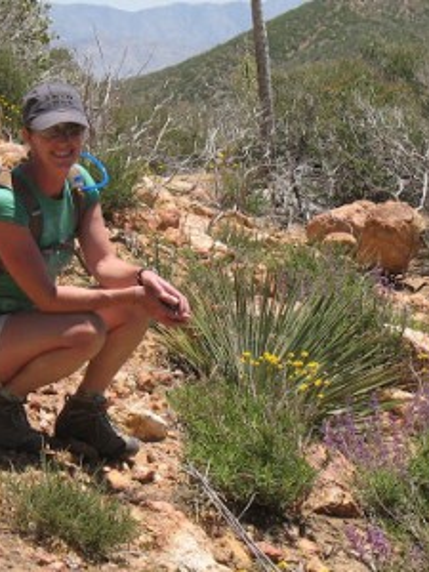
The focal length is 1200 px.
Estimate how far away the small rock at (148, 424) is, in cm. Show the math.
Opposite edges: (125, 415), (166, 437)
Real size ≈ 17.2 cm
Apparent size = √((166 - 125)² + (437 - 415)²) = 47 px
Distance from the camera = focal length × real size / apparent size = 1200 × 17.2 / 47 = 439.1 cm
